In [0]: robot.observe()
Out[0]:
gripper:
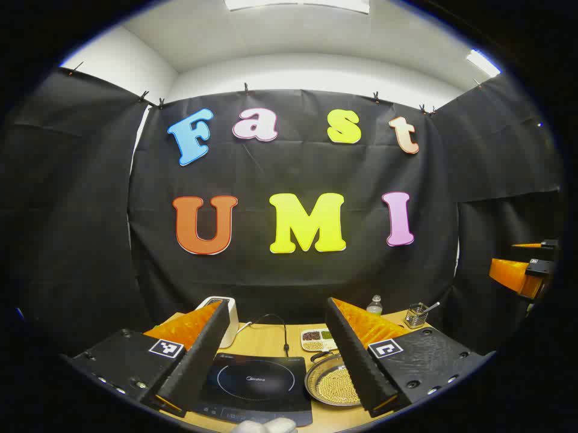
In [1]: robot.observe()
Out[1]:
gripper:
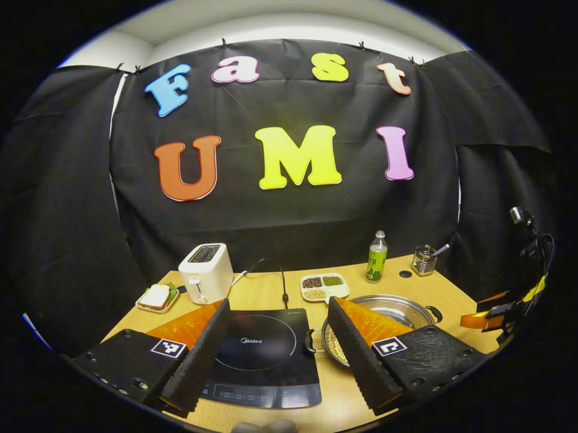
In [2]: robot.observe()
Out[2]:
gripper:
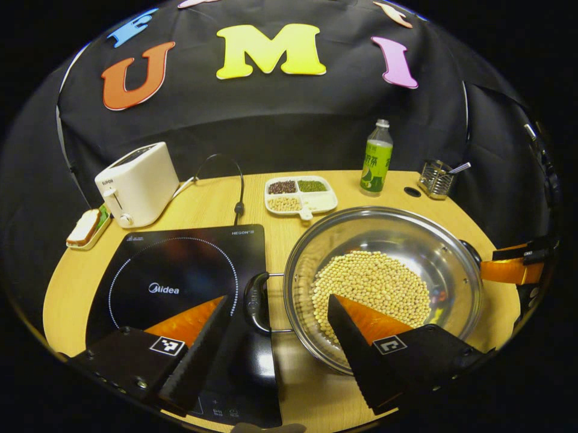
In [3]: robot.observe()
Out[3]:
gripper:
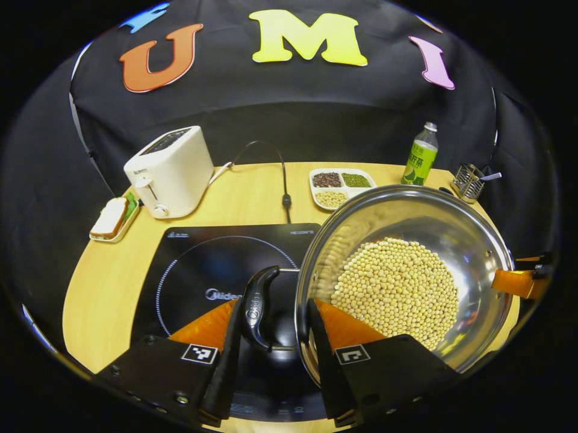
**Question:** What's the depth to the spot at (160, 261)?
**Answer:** The scene depth at the spot at (160, 261) is 23.3 centimeters.

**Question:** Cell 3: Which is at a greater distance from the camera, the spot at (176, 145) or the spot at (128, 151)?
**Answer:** Of the spot at (176, 145) and the spot at (128, 151), the one sitting further away is the spot at (128, 151).

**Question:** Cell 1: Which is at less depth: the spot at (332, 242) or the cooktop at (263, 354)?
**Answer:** Comparing the spot at (332, 242) and the cooktop at (263, 354), the smaller distance from the camera belongs to the cooktop at (263, 354).

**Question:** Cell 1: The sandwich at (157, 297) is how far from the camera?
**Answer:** By my estimate, the sandwich at (157, 297) is 45.3 centimeters from the camera.

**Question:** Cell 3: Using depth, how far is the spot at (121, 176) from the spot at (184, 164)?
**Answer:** The spot at (184, 164) lies at a distance from the spot at (121, 176) of about 49.3 centimeters.

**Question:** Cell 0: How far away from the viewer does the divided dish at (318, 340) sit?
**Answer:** The photo places the divided dish at (318, 340) at a depth of 53.9 centimeters.

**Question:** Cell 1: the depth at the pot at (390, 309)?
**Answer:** By my estimate, the pot at (390, 309) is 37.0 centimeters from the camera.

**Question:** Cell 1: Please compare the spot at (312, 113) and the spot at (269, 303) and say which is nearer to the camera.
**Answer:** Between the spot at (312, 113) and the spot at (269, 303), the one more in the foreground is the spot at (269, 303).

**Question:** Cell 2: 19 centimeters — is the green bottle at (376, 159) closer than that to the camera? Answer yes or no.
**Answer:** no

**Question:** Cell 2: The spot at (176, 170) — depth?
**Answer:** The z-distance from the camera to the spot at (176, 170) is 54.7 centimeters.

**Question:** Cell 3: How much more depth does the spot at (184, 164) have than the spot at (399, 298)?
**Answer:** Compared with the spot at (399, 298), the spot at (184, 164) is farther from the lens by 16.6 centimeters.

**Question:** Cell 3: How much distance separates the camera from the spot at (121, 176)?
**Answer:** The camera sees the spot at (121, 176) at a depth of 52.4 centimeters.

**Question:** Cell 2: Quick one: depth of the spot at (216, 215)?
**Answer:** By my estimate, the spot at (216, 215) is 37.9 centimeters from the camera.

